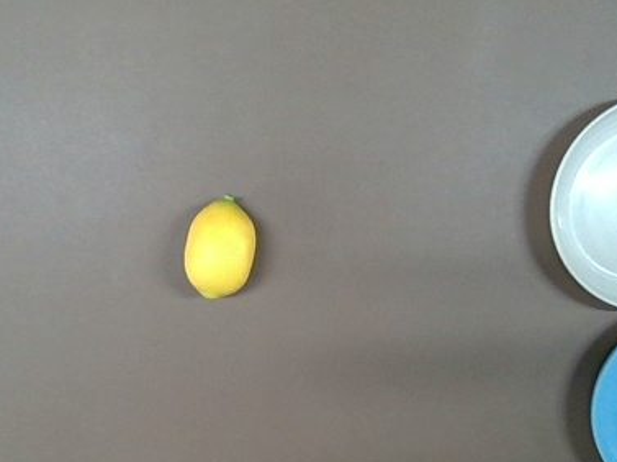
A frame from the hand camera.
Let's figure out how wide the yellow lemon located at [220, 240] is.
Options: 6.0 cm | 9.9 cm
Answer: 6.0 cm
what depth is the yellow lemon located at [220, 240] at
Options: 54.8 cm | 35.3 cm
Answer: 54.8 cm
The yellow lemon located at [220, 240]: how long?
Options: 4.8 cm | 1.5 cm | 8.8 cm | 2.7 cm
Answer: 8.8 cm
